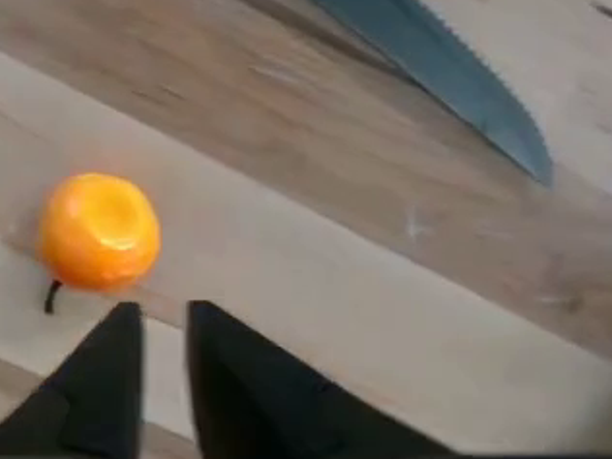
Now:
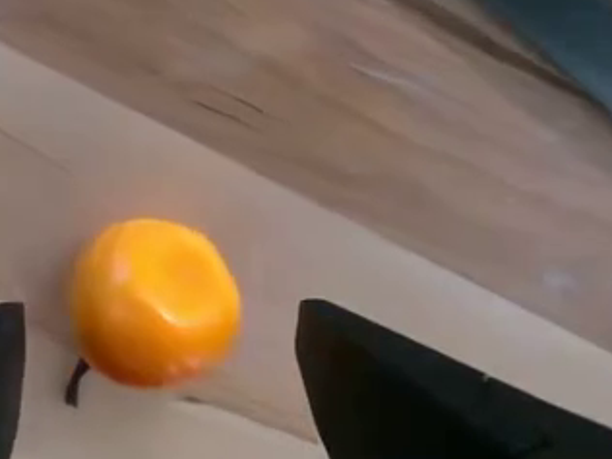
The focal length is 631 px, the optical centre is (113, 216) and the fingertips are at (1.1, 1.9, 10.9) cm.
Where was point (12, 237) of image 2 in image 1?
[6, 187]
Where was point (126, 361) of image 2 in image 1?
[77, 272]
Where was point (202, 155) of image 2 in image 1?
[141, 130]
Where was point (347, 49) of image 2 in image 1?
[246, 55]
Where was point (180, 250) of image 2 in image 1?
[115, 196]
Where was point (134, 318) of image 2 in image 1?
[82, 243]
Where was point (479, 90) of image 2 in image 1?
[344, 83]
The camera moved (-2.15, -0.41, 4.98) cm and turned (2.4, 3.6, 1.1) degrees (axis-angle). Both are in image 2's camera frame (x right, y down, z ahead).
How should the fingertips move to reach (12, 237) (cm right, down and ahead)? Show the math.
Same point in image 1: (6, 187)
Lens distortion: small
Corrected for the turn = (6, 187) rotated by (-2.4, -3.6, -1.1) degrees = (-35, 216)
Disparity in x = -35 - 12 = -47 px
Pixels from centre = -35 - 113 = -148 px
Depth = (focal length · move right - pixels from centre · move ahead) / disparity = (631 · (-2.15) - (-148) · 4.98) / (-47) = (-1356.65 - (-737.04)) / (-47) = -619.61 / (-47) = 13.2 cm
Right of the camera = (x - centre x) · depth / focal length = (12 - 113) · 13.2 / 631 = -2.1 cm
Down from the camera = (y - centre y) · depth / focal length = (237 - 216) · 13.2 / 631 = 0.4 cm
From the fingertips = (right, down, depth) - fingertips = (-2.1, 0.4, 13.2) - (1.1, 1.9, 10.9) = (-3.2, -1.5, 2.3) cm
Between the fingers? no
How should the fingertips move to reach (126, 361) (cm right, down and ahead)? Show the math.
Same point in image 1: (77, 272)
Lens distortion: small
Corrected for the turn = (77, 272) rotated by (-2.4, -3.6, -1.1) degrees = (38, 300)
Disparity in x = 38 - 126 = -88 px
Pixels from centre = 38 - 113 = -75 px
Depth = (focal length · move right - pixels from centre · move ahead) / disparity = (631 · (-2.15) - (-75) · 4.98) / (-88) = (-1356.65 - (-373.5)) / (-88) = -983.15 / (-88) = 11.2 cm
Right of the camera = (x - centre x) · depth / focal length = (126 - 113) · 11.2 / 631 = 0.2 cm
Down from the camera = (y - centre y) · depth / focal length = (361 - 216) · 11.2 / 631 = 2.6 cm
From the fingertips = (right, down, depth) - fingertips = (0.2, 2.6, 11.2) - (1.1, 1.9, 10.9) = (-0.9, 0.7, 0.3) cm
Between the fingers? yes
